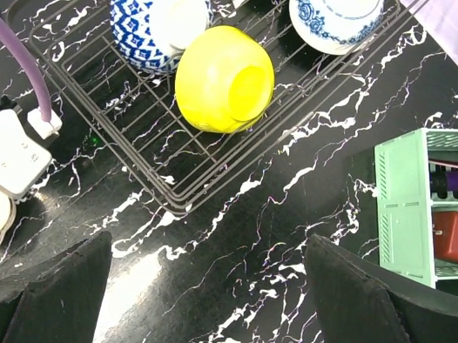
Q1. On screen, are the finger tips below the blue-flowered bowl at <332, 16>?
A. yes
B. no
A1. A

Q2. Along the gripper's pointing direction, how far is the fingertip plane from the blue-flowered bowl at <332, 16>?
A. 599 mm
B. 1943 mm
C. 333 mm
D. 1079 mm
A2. C

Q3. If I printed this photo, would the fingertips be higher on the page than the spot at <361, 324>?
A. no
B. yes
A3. B

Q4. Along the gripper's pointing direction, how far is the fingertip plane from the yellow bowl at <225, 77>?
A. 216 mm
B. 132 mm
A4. A

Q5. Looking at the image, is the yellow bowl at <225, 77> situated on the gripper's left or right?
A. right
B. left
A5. A

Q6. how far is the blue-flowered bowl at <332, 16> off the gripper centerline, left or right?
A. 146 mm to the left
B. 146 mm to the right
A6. B

